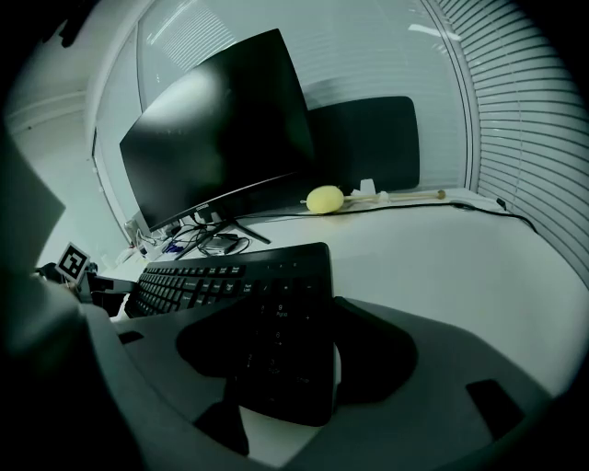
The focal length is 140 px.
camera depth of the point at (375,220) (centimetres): 26
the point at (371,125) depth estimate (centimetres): 25
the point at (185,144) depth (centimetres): 25
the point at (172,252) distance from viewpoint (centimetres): 37
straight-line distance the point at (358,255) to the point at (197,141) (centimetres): 40
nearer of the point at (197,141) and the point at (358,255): point at (358,255)
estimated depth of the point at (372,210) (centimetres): 29
